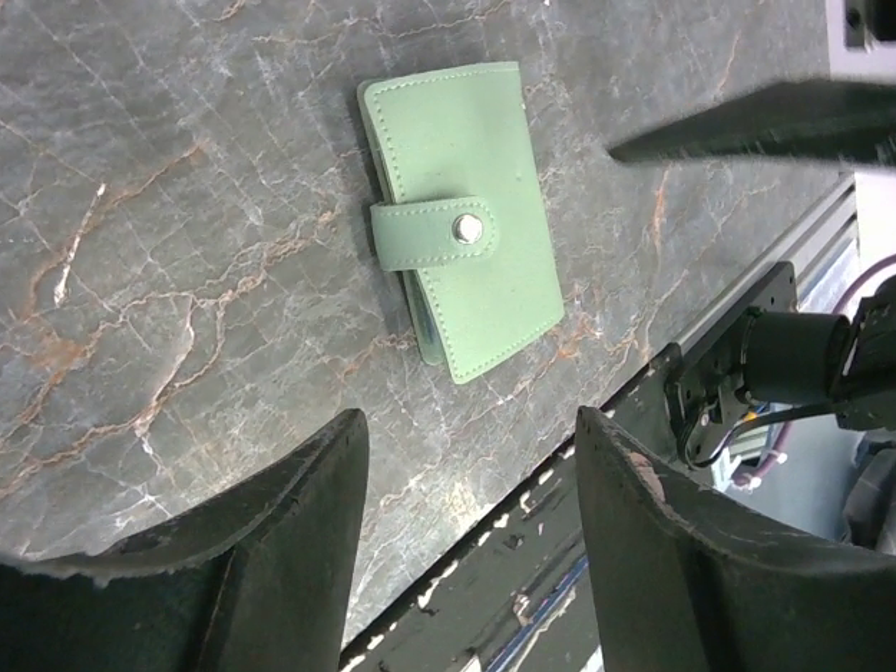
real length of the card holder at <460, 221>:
0.105 meters.
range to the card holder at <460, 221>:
0.202 meters.
